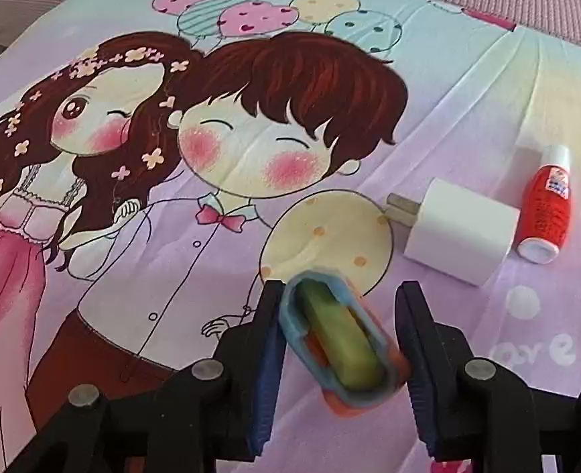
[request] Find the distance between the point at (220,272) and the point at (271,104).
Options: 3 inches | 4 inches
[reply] 4 inches
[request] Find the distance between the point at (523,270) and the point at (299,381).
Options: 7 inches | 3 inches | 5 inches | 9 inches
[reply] 5 inches
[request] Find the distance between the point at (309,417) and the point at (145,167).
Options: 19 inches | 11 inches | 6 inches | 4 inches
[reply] 6 inches
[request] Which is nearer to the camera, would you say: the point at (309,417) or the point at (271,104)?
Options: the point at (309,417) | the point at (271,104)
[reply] the point at (309,417)
